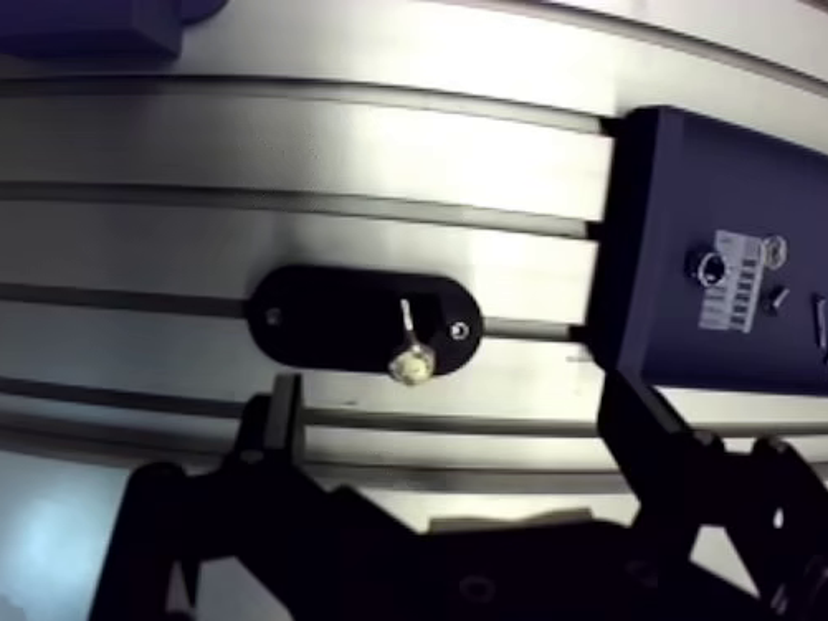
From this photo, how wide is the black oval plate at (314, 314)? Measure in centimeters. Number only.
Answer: 4.5
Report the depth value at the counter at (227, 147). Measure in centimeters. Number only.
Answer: 26.7
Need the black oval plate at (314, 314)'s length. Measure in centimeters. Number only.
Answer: 10.6
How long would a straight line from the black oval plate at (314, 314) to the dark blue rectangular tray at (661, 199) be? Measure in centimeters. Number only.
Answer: 16.0
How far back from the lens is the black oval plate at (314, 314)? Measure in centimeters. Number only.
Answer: 27.6
